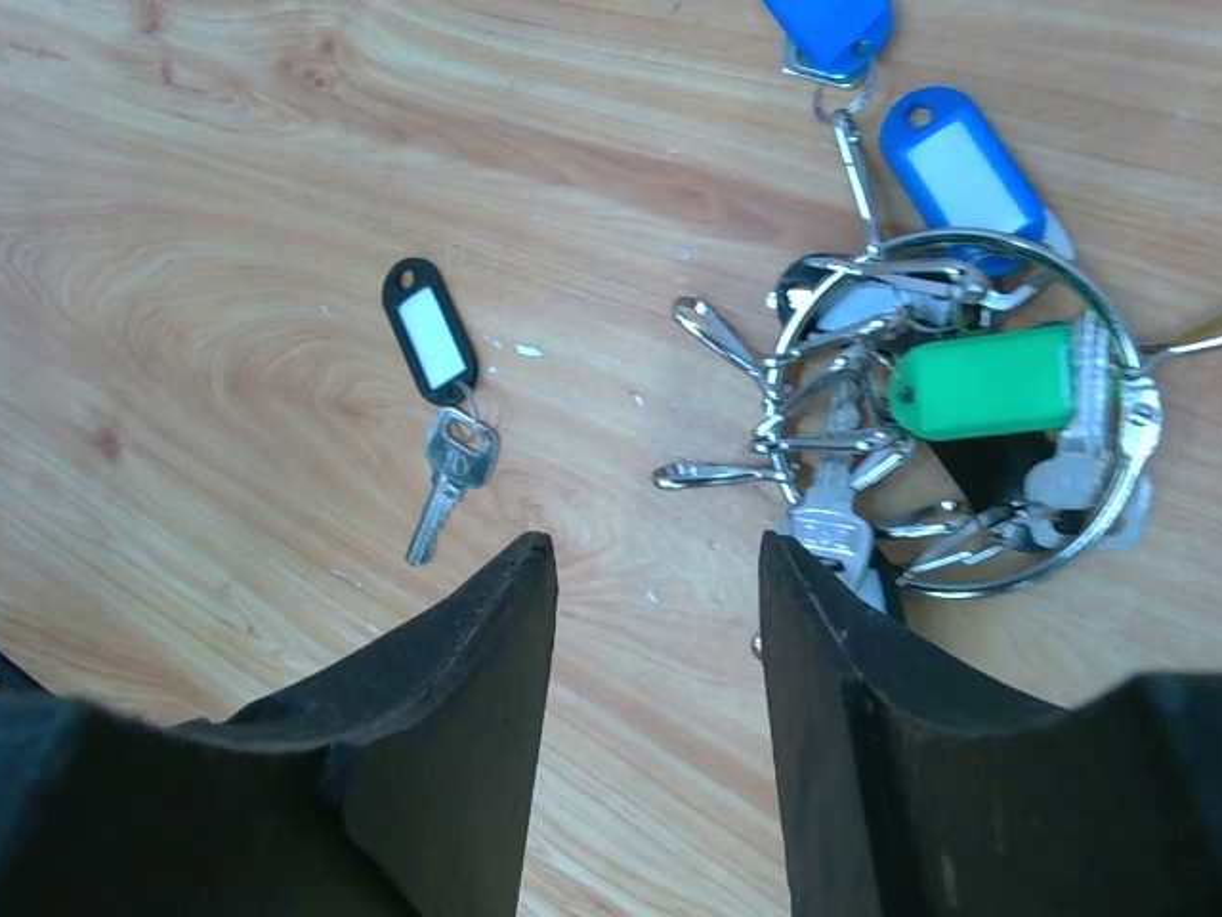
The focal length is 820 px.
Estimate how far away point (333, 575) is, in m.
0.27
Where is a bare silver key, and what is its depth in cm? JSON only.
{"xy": [461, 444], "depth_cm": 24.7}
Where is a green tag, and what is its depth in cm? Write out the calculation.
Location: (984, 383)
Edges: (891, 392), (1073, 375)
Apparent size = sqrt((1073 - 891)^2 + (392 - 375)^2) = 183 px
Actual size: about 3.8 cm
Distance from the camera = focal length * actual size / apparent size = 820 * 3.8 / 183 = 17.0 cm
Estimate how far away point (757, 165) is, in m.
0.21
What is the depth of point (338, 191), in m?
0.26
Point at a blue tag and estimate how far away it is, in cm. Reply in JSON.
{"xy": [967, 186], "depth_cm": 18.1}
